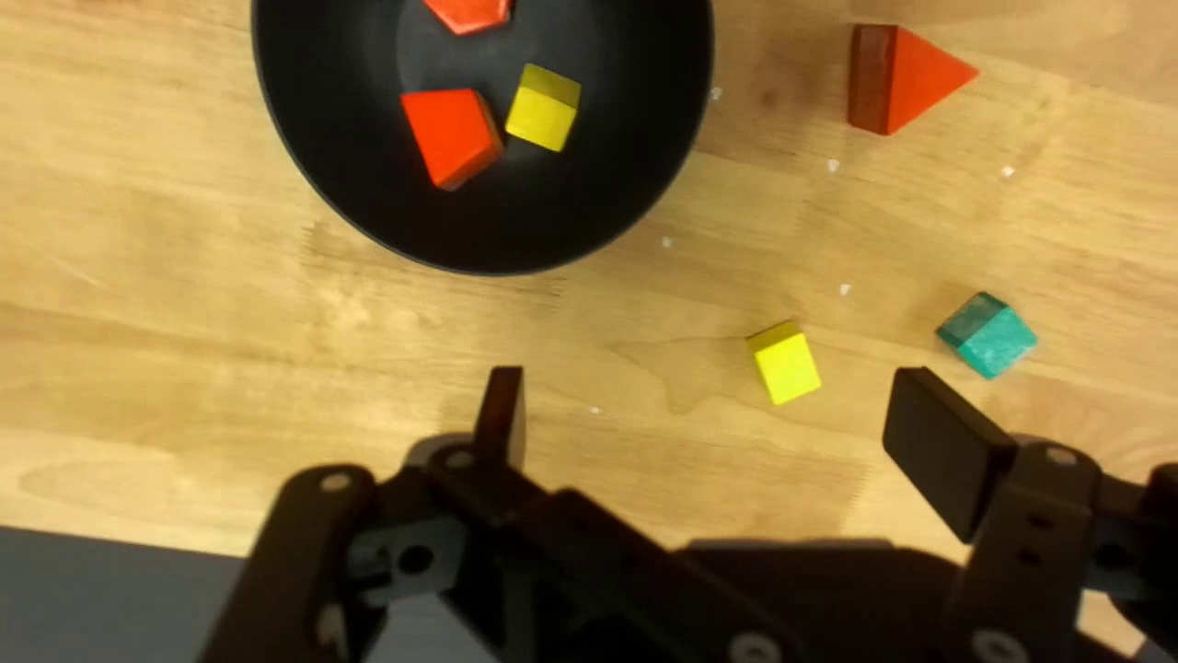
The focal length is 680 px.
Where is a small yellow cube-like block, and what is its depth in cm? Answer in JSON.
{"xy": [544, 106], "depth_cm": 30.6}
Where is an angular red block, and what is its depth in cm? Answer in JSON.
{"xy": [448, 138], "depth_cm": 28.7}
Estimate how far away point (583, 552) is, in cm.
8.5
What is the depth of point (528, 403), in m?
0.391
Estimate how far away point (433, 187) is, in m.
0.316
